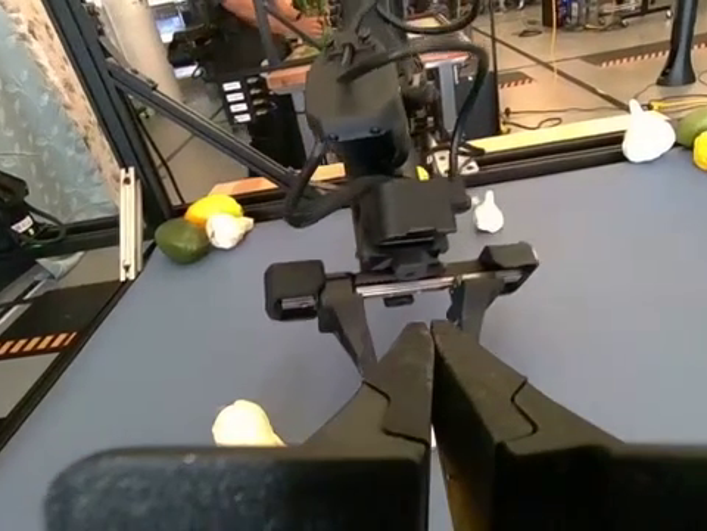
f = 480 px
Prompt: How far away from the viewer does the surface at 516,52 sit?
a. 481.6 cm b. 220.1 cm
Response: a. 481.6 cm

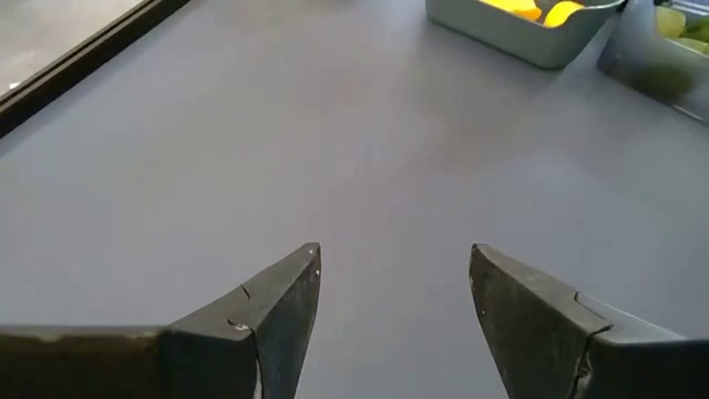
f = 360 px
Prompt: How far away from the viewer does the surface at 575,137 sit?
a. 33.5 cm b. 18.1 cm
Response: a. 33.5 cm

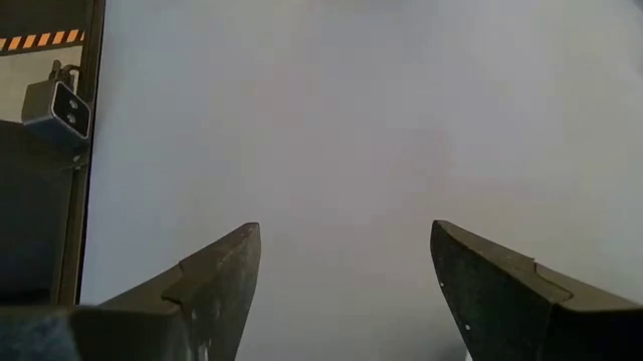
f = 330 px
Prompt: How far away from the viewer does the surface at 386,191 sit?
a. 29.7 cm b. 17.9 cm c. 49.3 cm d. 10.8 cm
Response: a. 29.7 cm

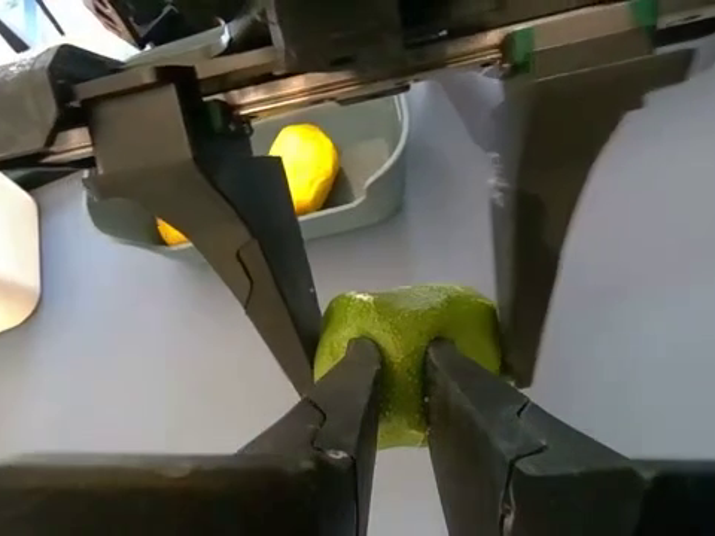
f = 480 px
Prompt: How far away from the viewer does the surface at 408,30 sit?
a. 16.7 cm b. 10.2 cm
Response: b. 10.2 cm

